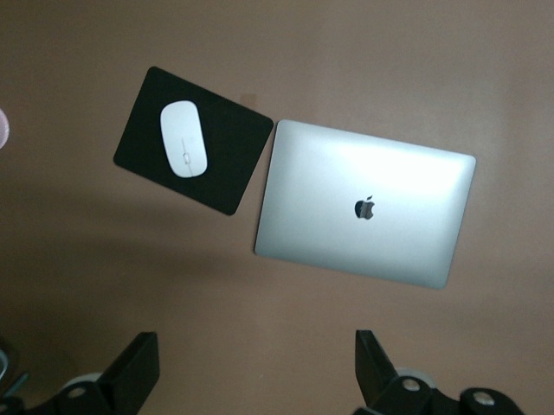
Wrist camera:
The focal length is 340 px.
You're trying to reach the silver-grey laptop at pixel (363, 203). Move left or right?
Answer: right
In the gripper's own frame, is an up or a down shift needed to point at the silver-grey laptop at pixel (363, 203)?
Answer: up
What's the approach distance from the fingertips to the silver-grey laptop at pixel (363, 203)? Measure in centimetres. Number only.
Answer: 35.1
